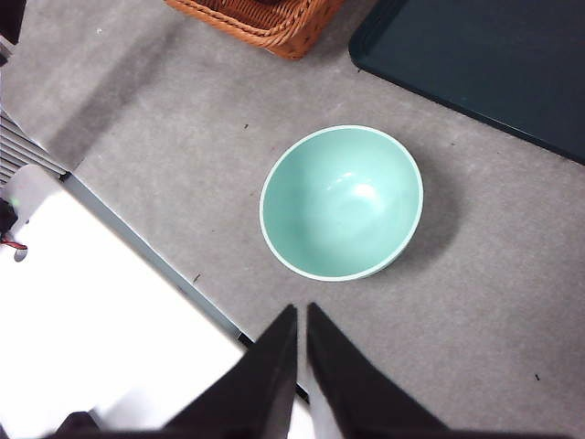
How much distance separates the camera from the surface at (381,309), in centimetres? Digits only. 31.3
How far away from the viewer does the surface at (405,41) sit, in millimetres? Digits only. 383
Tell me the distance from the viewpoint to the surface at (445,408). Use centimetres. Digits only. 27.7
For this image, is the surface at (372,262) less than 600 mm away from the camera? yes
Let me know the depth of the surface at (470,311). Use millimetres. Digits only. 292
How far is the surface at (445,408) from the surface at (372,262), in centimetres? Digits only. 10.8
